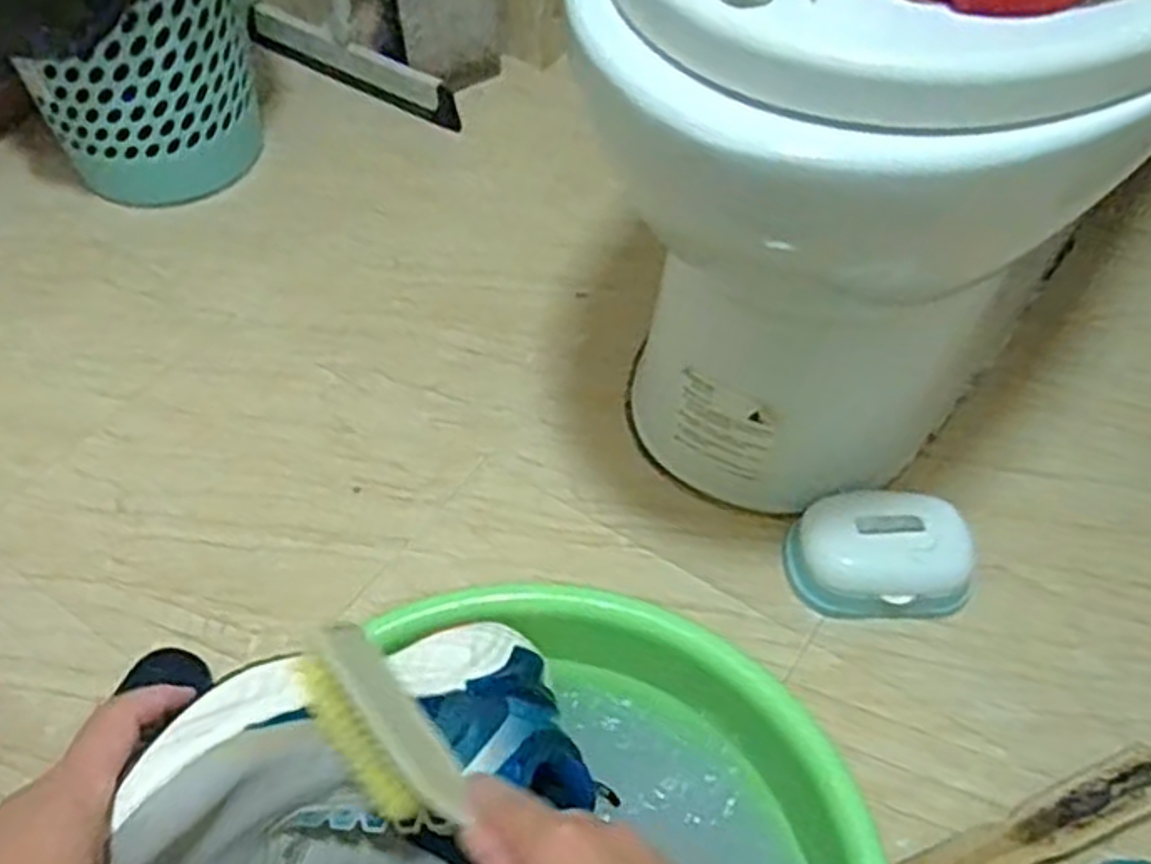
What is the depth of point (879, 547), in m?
0.727
